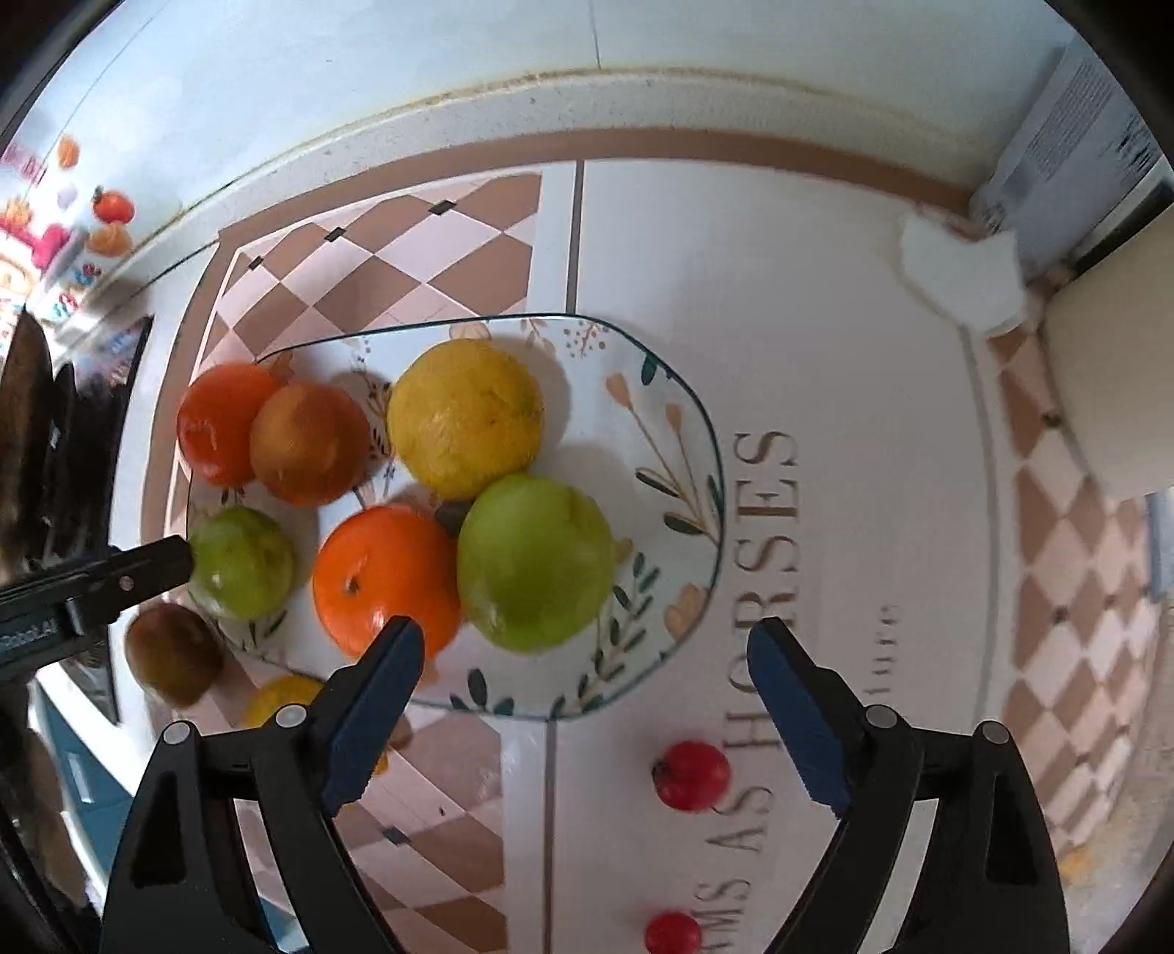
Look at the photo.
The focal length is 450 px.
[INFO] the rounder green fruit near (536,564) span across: 49 mm
